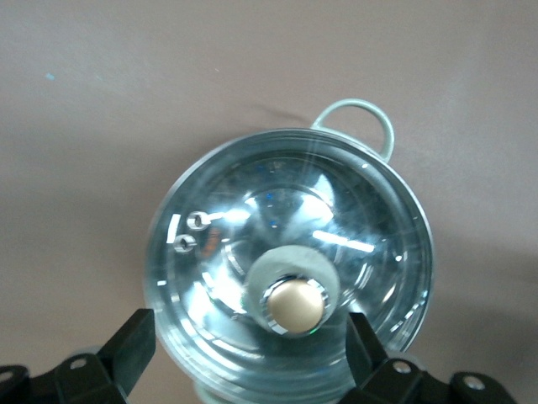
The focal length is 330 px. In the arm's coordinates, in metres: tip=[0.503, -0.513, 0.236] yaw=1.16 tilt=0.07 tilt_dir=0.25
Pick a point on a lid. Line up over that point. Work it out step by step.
Lid: pixel (291, 262)
Where the gripper would land: (253, 284)
Offset right in the image ≈ 0.026 m
Offset up in the image ≈ 0.016 m
Image right, in the arm's axes = (cos(yaw), sin(yaw)) = (cos(1.16), sin(1.16)) = (0.399, 0.917)
Image up, in the arm's axes = (-sin(yaw), cos(yaw)) = (-0.917, 0.399)
Move = offset right * image right + offset up * image up = 0.026 * (0.399, 0.917) + 0.016 * (-0.917, 0.399) = (-0.004, 0.030) m
Target = tip + move = (0.503, -0.513) + (-0.004, 0.030) = (0.499, -0.483) m
Distance to move = sqrt((-0.004)^2 + 0.030^2) = 0.030 m
Already lined up (within 0.02 m)? 0.030 >= 0.02, so no
